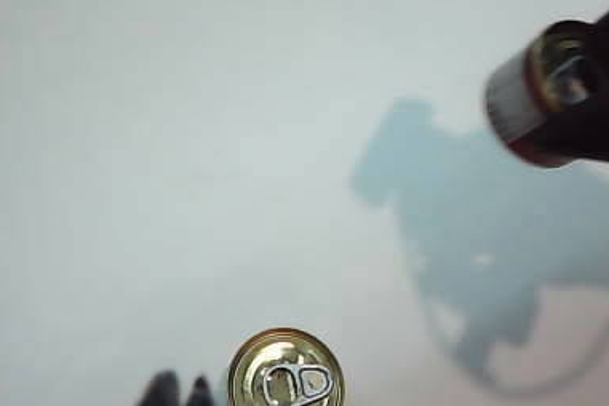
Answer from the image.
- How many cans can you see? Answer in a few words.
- Two cans
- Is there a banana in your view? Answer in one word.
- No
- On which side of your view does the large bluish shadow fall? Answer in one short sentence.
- The large bluish shadow falls on the right side.
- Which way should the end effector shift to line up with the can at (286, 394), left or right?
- right
